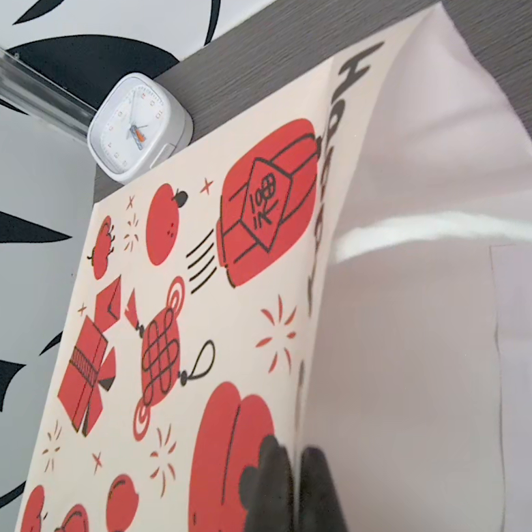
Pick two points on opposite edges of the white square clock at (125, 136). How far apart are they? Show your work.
True size: about 9.8 cm
Edges: (97, 162), (172, 96)
Size in pixels = sqrt((172 - 97)^2 + (162 - 96)^2) = 100 px
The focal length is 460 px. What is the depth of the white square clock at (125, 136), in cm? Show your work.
Depth = focal length * true size / size in pixels = 460 * 9.8 / 100 = 45.1 cm
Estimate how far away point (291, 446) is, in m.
0.087
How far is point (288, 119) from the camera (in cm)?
13.8
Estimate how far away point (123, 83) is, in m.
0.447
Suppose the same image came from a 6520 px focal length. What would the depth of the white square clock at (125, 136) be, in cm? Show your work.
Depth = focal length * true size / size in pixels = 6520 * 9.8 / 100 = 639.0 cm
